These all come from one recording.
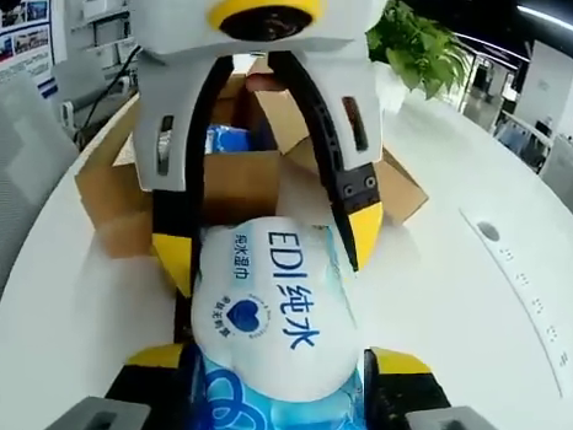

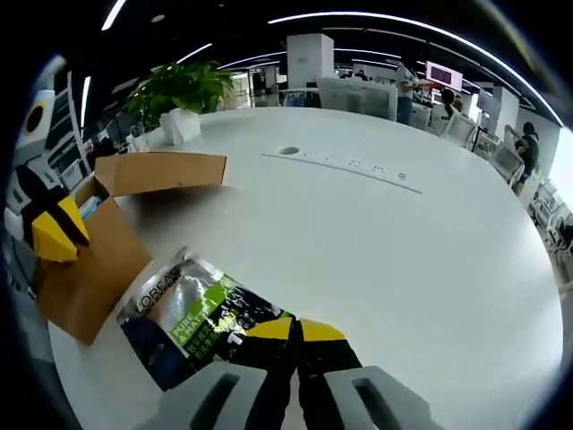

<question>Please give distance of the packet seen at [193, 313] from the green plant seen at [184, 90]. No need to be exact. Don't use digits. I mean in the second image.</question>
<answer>Sixty-two centimetres.</answer>
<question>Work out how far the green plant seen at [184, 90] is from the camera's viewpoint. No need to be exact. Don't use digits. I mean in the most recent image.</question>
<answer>Thirty-eight centimetres.</answer>
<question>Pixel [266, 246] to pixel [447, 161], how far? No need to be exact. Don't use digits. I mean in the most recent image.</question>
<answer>Forty-nine centimetres.</answer>
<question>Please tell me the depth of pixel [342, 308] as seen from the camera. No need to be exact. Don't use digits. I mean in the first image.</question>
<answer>Twelve centimetres.</answer>
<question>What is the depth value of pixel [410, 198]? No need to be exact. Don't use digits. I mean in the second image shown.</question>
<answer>Twenty-three centimetres.</answer>
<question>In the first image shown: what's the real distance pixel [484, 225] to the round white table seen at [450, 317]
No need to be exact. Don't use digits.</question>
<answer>Nineteen centimetres.</answer>
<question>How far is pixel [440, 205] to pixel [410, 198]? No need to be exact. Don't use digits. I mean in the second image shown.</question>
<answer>Five centimetres.</answer>
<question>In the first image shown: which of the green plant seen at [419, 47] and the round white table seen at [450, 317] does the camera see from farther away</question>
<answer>The green plant.</answer>
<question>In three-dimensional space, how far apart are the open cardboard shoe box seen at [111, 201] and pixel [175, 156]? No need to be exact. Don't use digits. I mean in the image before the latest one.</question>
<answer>Ten centimetres.</answer>
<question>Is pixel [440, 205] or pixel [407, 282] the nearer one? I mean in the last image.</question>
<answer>Pixel [407, 282].</answer>
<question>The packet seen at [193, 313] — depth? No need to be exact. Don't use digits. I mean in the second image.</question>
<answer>Thirteen centimetres.</answer>
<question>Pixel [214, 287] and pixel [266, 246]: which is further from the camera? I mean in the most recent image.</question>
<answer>Pixel [266, 246].</answer>
